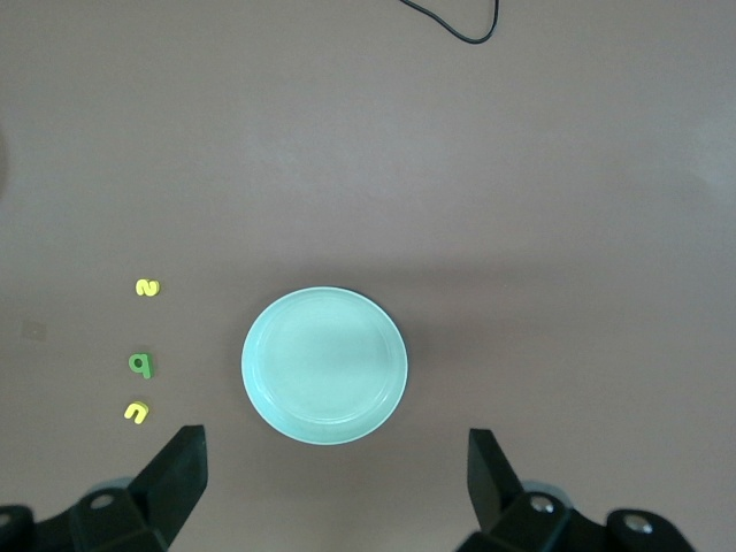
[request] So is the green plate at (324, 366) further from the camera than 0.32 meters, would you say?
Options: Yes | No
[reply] Yes
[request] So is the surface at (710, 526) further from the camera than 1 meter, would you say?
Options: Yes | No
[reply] No
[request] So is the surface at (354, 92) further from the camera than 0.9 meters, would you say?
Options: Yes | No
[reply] No
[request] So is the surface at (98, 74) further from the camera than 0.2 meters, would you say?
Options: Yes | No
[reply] Yes
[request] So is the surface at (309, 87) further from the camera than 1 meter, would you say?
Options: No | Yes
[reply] No
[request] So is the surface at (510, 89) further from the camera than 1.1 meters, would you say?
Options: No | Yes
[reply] No
